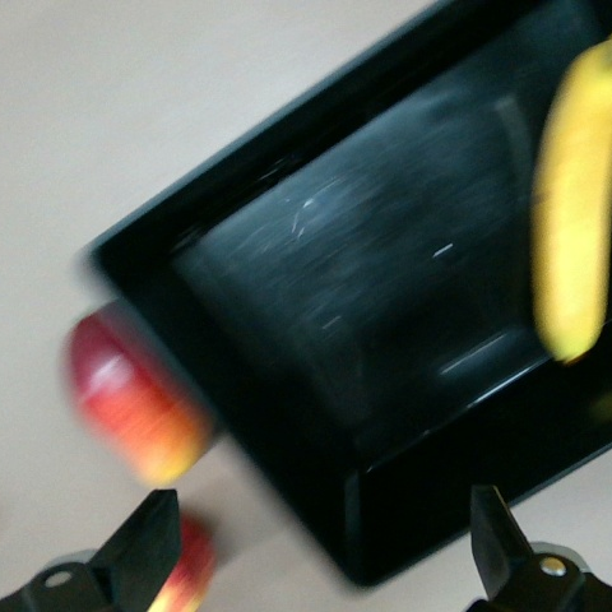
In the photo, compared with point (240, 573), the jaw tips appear higher.
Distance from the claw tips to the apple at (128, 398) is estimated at 18 centimetres.
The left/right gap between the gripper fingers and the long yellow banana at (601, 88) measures 14 centimetres to the right.
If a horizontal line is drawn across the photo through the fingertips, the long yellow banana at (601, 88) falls above it.
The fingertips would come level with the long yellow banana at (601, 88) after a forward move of 12 centimetres.
